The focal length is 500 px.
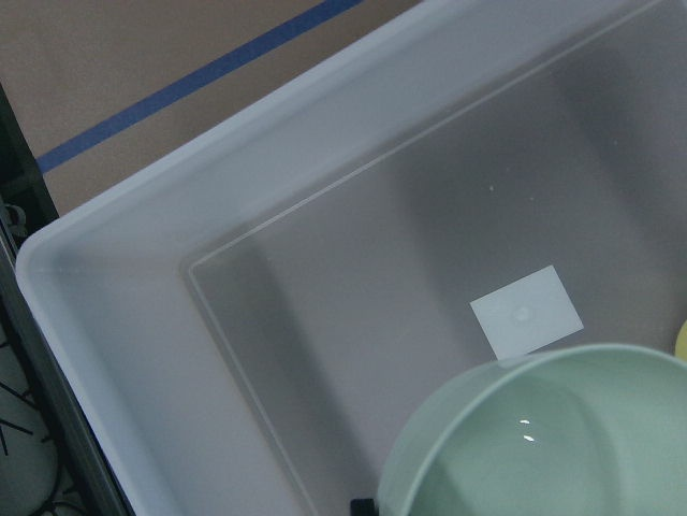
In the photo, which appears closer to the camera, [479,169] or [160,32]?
[479,169]

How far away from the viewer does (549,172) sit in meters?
0.250

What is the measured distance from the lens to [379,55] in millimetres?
165

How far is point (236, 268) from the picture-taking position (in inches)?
10.58

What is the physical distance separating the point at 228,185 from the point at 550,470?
7.14 inches

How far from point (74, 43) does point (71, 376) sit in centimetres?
20.6

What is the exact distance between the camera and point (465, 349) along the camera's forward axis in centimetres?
25.4

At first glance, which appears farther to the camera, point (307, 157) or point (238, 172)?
point (307, 157)

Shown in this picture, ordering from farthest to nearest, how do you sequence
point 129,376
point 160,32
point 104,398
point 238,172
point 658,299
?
1. point 160,32
2. point 658,299
3. point 238,172
4. point 129,376
5. point 104,398

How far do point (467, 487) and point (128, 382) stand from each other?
0.460 feet

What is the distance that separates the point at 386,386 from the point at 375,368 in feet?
0.036

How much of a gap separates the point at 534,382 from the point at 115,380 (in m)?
0.161

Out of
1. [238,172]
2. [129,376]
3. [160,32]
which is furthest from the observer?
[160,32]

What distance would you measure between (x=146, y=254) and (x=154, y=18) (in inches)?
5.24

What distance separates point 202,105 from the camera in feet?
0.892

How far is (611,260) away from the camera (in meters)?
0.246

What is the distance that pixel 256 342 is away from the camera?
0.267 m

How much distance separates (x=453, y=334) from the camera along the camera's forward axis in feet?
0.836

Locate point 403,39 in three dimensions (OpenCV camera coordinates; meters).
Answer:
(0.019, -0.072, 0.163)

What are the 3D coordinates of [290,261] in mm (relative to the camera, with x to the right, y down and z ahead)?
(-28, 0, 265)

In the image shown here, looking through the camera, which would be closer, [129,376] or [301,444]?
[129,376]

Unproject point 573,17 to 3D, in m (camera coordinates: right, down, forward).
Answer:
(0.112, -0.118, 0.242)

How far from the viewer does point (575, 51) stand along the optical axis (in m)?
0.248
